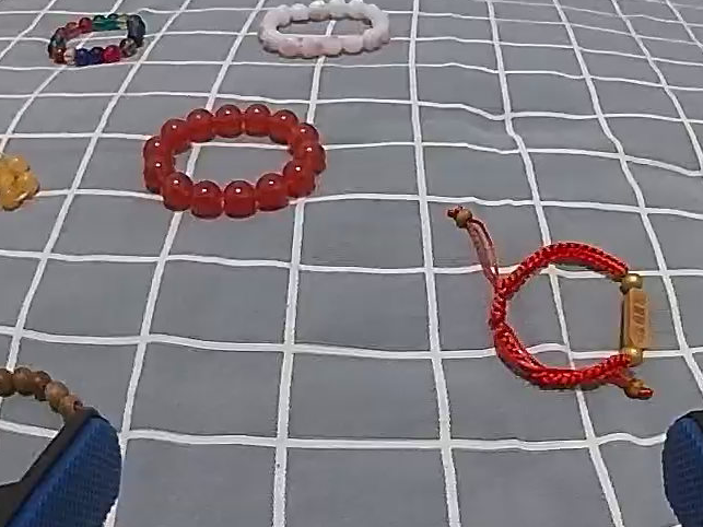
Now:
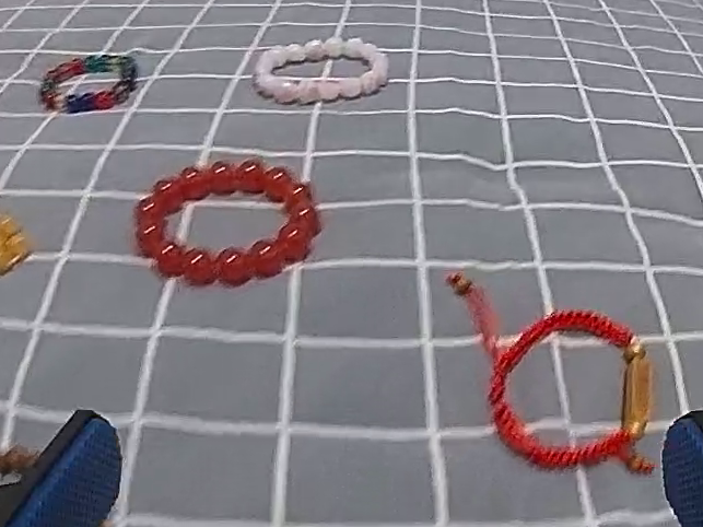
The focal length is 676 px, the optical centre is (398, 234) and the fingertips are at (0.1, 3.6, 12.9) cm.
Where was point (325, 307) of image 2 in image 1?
[328, 237]
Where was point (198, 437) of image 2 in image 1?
[203, 355]
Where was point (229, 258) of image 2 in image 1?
[235, 191]
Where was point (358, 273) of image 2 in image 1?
[360, 207]
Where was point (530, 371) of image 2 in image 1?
[529, 298]
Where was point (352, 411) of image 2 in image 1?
[356, 332]
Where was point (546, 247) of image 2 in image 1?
[543, 188]
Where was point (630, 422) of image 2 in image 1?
[628, 348]
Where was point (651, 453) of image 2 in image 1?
[649, 378]
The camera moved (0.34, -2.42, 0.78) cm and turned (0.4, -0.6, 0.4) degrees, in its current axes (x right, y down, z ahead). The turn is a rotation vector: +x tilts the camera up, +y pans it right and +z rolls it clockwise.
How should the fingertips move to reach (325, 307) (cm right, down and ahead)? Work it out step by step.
Match in image 1: (328, 237)
Lens distortion: small
Without the rotation = (328, 237) rotated by (-0.4, 0.6, -0.4) degrees = (335, 242)
Parallax in y = 242 - 307 = -65 px
Pixels from centre = 242 - 234 = 8 px
Depth = (focal length * move down - pixels from centre * move ahead) / parallax = (676 * (-2.42) - 8 * 0.78) / (-65) = (-1635.92 - 6.24) / (-65) = -1642.16 / (-65) = 25.3 cm
Right of the camera = (x - centre x) * depth / focal length = (325 - 398) * 25.3 / 676 = -2.7 cm
Down from the camera = (y - centre y) * depth / focal length = (307 - 234) * 25.3 / 676 = 2.7 cm
Offset = (right, down, depth) - fingertips = (-2.7, 2.7, 25.3) - (0.1, 3.6, 12.9) = (-2.8, -0.9, 12.4) cm
Would closing now pinch that exact spot? no
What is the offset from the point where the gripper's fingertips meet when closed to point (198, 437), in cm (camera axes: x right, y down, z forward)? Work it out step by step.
Match in image 1: (203, 355)
Lens distortion: too large to triangulate
Depth: about 20.8 cm
Right of the camera: about -6.6 cm
Down from the camera: about 6.7 cm
Offset = (right, down, depth) - fingertips = (-6.6, 6.7, 20.8) - (0.1, 3.6, 12.9) = (-6.7, 3.1, 7.9) cm
Would closing now pinch that exact spot? no
